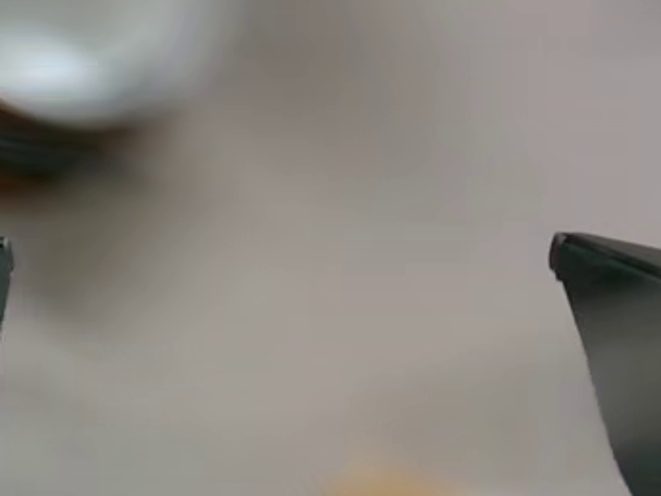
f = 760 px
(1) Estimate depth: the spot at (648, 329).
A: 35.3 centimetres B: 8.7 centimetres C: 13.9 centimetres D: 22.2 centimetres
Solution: B
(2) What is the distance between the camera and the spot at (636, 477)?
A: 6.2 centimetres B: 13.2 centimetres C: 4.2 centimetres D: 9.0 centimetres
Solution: D
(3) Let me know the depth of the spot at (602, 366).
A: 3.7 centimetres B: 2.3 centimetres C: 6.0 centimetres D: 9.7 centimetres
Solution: D
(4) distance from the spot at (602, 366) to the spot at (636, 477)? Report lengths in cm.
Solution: 1.3 centimetres
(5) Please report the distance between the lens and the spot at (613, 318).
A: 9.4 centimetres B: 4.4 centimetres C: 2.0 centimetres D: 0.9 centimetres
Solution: A
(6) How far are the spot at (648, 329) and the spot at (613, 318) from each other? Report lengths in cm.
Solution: 0.7 centimetres
